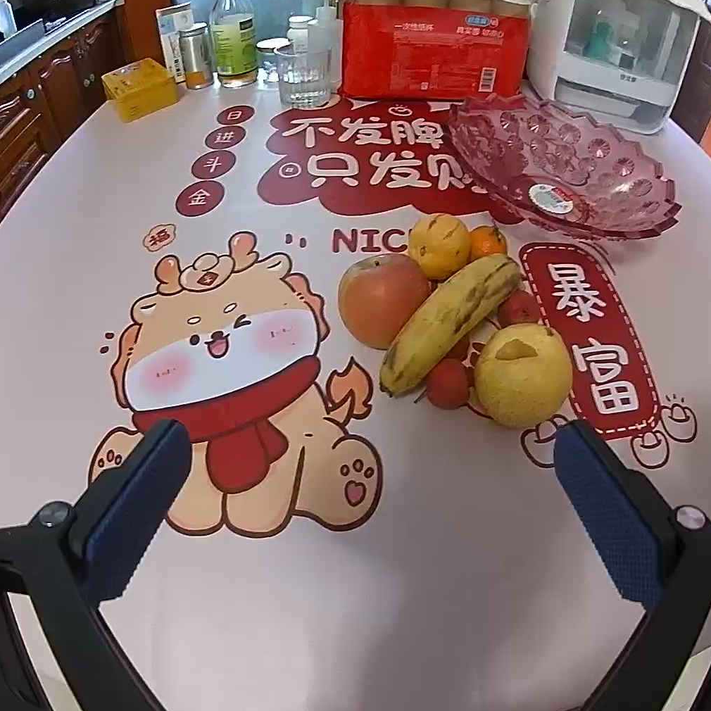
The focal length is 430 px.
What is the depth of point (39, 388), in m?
0.284
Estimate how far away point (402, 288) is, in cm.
29.8
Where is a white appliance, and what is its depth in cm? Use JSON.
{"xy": [616, 34], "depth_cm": 49.7}
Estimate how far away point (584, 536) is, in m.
0.234
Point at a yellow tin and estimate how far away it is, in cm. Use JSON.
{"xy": [137, 89], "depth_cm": 55.6}
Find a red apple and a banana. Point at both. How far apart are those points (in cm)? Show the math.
Red apple: at (381, 297), depth ~ 29.6 cm
Banana: at (452, 312), depth ~ 27.9 cm
Difference across the image ~ 4.6 cm
Depth difference = 29.6 - 27.9 = 1.7 cm
Total distance = sqrt(difference across the image**2 + depth difference**2) = sqrt(4.6**2 + 1.7**2) = 4.9 cm
